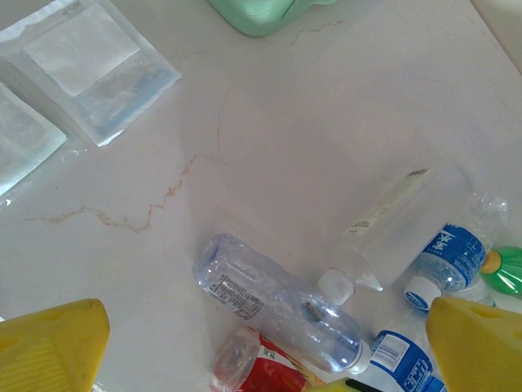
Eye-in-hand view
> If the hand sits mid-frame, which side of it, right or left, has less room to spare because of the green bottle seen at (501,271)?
right
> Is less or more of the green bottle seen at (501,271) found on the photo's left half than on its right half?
less
